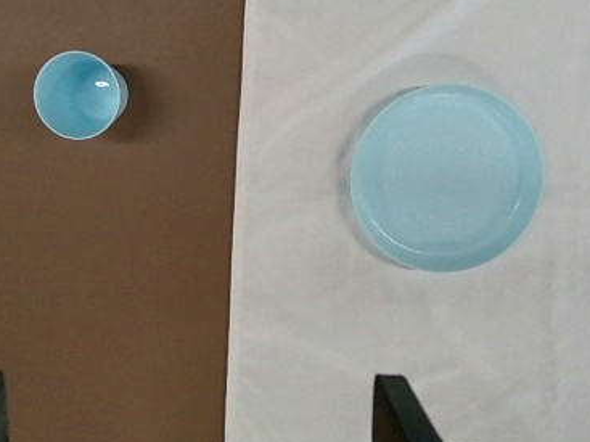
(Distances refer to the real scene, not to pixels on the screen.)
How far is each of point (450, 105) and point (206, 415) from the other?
1.336 feet

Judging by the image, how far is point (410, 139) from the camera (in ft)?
2.034

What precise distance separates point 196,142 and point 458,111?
25.8cm

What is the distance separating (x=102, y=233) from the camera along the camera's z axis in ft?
2.050

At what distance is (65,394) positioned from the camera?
25.95 inches

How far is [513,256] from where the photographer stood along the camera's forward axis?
2.153 feet

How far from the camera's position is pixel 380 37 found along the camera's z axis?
0.602 meters

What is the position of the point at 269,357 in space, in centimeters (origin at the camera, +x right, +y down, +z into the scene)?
(-2.8, 14.2, 66.5)

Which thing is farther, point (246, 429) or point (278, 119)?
point (246, 429)

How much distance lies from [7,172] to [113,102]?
13.4cm

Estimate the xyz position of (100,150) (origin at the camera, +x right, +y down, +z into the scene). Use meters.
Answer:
(-0.196, -0.071, 0.607)

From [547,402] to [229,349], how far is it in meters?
0.337

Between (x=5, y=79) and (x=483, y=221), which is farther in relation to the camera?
(x=483, y=221)

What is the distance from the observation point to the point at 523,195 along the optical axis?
639mm

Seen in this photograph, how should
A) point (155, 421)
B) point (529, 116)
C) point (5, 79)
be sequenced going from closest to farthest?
1. point (5, 79)
2. point (529, 116)
3. point (155, 421)

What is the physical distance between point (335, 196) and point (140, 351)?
10.22 inches

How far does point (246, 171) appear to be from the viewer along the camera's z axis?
62.0cm

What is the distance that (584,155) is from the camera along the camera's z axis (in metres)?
0.639

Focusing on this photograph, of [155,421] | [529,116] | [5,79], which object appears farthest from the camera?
[155,421]

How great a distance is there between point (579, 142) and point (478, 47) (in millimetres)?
138

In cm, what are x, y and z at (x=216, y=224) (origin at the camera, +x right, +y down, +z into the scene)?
(-8.1, 0.3, 63.0)

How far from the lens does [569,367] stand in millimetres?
686

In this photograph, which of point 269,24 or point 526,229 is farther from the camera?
point 526,229
